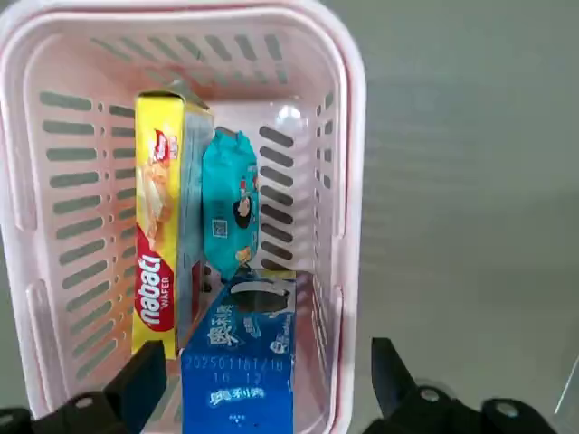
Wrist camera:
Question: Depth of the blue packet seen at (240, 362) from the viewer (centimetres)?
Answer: 17.6 cm

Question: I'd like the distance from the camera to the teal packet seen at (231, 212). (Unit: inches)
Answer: 11.3 in

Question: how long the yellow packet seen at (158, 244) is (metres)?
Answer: 0.200 m

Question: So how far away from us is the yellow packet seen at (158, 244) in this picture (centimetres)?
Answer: 24.8 cm

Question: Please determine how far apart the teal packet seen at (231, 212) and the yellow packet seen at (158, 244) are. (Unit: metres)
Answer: 0.064 m

